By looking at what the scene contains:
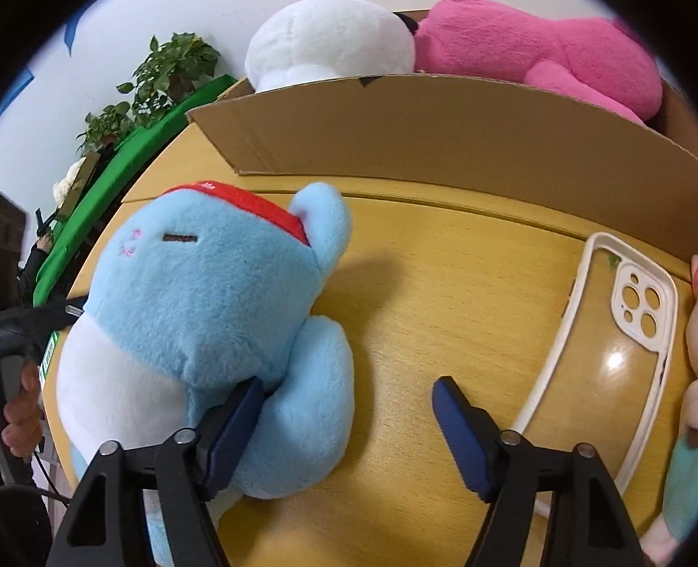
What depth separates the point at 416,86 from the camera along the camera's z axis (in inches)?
4.90

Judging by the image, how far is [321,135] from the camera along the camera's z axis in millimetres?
187

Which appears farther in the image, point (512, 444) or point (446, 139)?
point (446, 139)

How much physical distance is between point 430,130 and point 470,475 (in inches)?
6.77

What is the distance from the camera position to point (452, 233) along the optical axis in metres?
0.168

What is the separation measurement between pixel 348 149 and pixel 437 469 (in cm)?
20.5

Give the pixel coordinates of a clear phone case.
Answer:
[611, 352]

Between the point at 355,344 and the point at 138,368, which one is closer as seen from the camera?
the point at 138,368

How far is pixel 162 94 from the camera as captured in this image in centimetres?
81.2

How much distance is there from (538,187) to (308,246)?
0.487ft

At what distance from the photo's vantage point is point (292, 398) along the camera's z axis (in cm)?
10.2

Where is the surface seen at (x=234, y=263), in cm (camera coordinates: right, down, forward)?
(-4.2, -0.8, 10.0)

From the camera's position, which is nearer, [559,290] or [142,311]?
[142,311]

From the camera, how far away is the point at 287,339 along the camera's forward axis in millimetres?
115

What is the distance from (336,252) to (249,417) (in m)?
0.079

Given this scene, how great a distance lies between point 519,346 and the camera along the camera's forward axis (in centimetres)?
12.4

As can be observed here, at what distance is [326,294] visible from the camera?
0.173m

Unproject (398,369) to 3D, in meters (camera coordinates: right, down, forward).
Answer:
(0.025, 0.043, 0.138)
